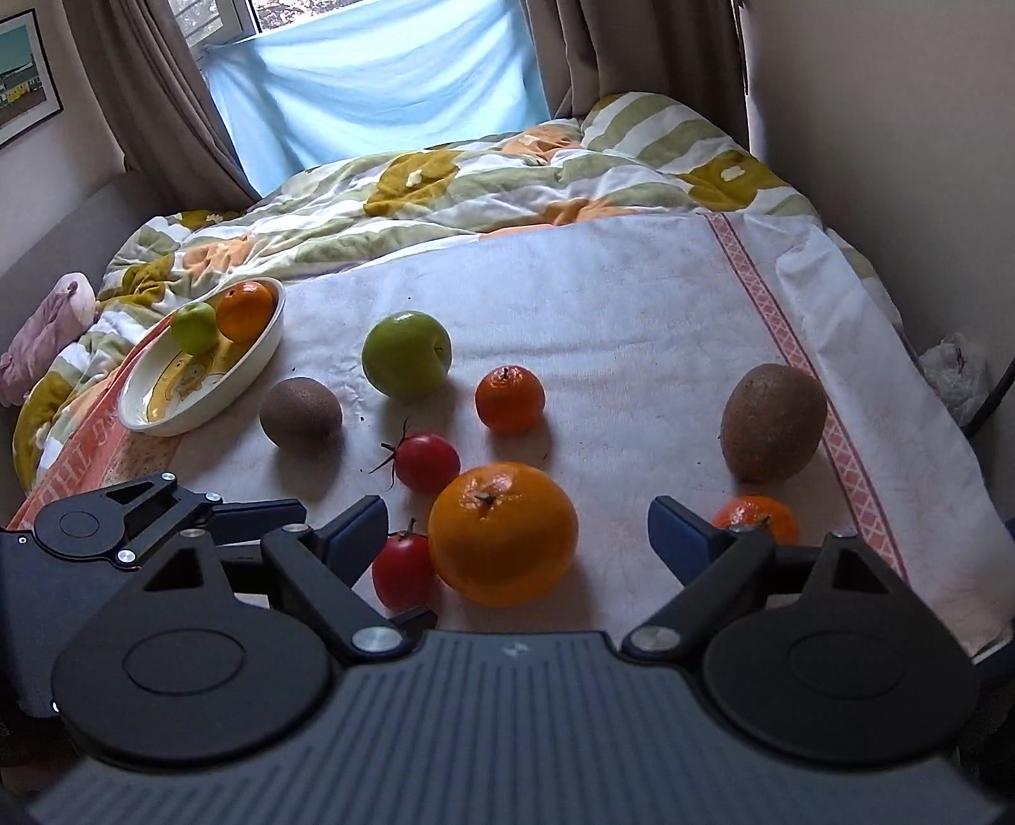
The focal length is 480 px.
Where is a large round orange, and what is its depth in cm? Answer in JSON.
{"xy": [502, 531], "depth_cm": 16.7}
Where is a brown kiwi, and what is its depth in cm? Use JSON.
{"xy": [773, 416], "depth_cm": 18.5}
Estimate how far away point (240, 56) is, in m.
1.156
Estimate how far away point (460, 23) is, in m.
1.172
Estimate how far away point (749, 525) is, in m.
0.165
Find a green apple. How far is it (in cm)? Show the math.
Position in the image: (406, 353)
Opposite edges: (361, 354), (451, 354)
Apparent span = 451 - 361 = 90 px
Real span ≈ 5.5 cm
Distance from the camera = focal length × real span / apparent span = 480 × 5.5 / 90 = 29.3 cm
